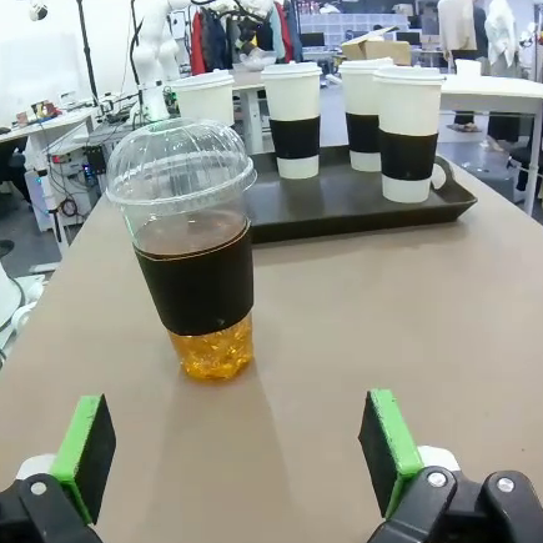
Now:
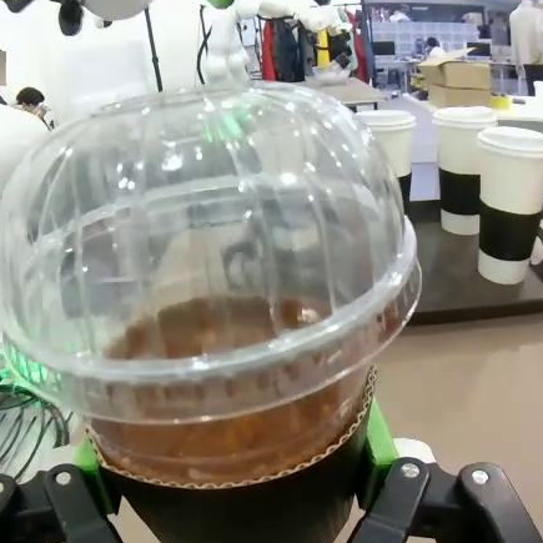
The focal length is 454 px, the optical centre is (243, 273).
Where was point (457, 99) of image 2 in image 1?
hidden
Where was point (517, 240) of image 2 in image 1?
[415, 161]
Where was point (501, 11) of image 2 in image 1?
[431, 2]
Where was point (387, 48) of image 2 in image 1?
[317, 39]
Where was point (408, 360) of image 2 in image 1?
[318, 258]
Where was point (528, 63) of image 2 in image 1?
[455, 48]
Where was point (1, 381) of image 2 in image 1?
out of view
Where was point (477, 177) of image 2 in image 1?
[380, 118]
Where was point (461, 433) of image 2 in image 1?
[367, 306]
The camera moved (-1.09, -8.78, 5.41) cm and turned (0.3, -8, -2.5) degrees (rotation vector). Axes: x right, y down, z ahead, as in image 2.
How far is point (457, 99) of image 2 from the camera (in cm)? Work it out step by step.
Match in image 1: hidden, so can't triangulate
Estimated depth: about 140.5 cm
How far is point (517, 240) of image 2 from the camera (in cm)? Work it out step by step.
Match in image 1: (415, 161)
Lens distortion: too large to triangulate
Estimated depth: about 42.6 cm
